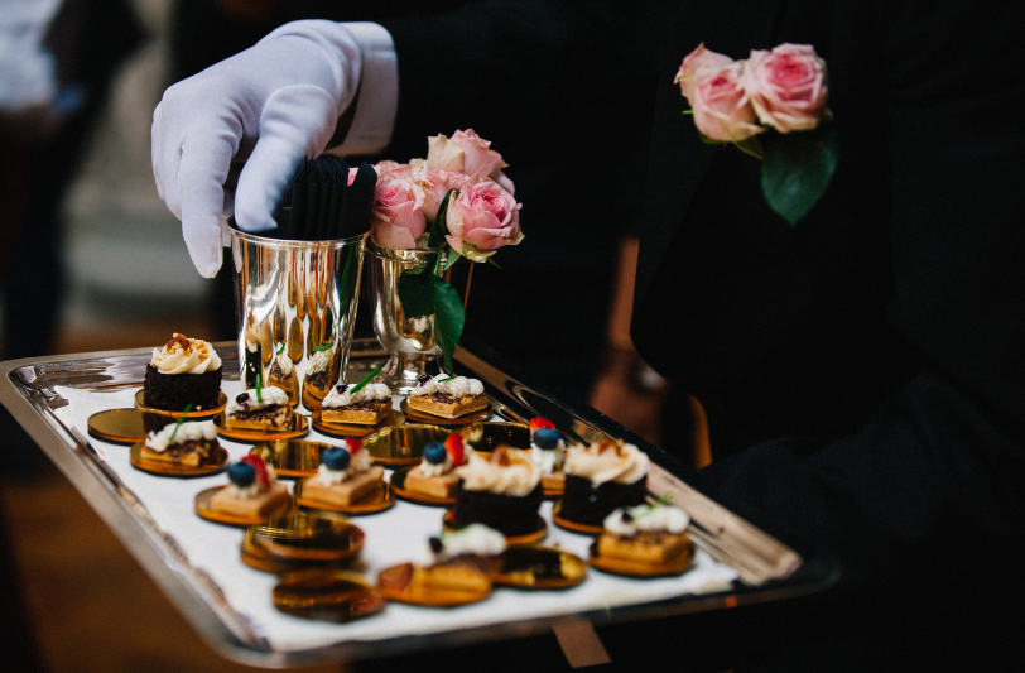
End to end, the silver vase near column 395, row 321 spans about 8.9 cm.
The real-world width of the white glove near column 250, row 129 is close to 8.5 cm.
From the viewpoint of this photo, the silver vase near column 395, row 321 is 93.4 cm away.
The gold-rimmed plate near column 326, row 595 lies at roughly 68.0 cm from the camera.
